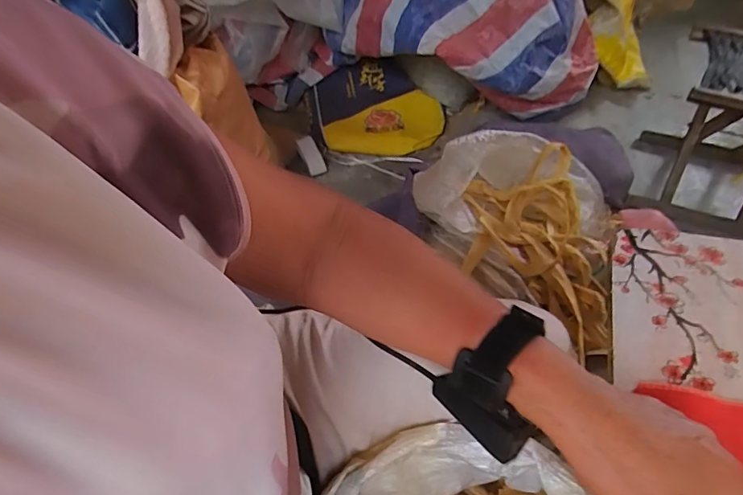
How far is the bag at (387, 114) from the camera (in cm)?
123.2
